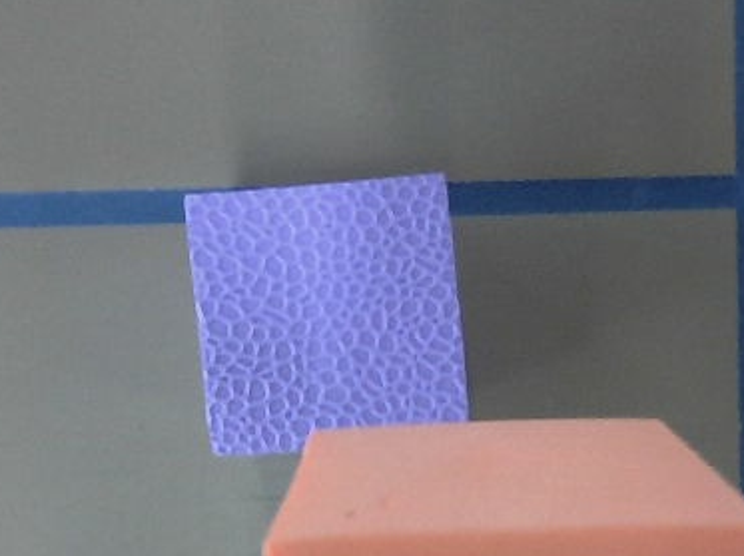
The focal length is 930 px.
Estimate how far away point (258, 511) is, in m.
0.27
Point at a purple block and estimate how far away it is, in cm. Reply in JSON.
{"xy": [326, 281], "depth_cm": 20.6}
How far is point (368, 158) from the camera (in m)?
0.27
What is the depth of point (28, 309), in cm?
26.5
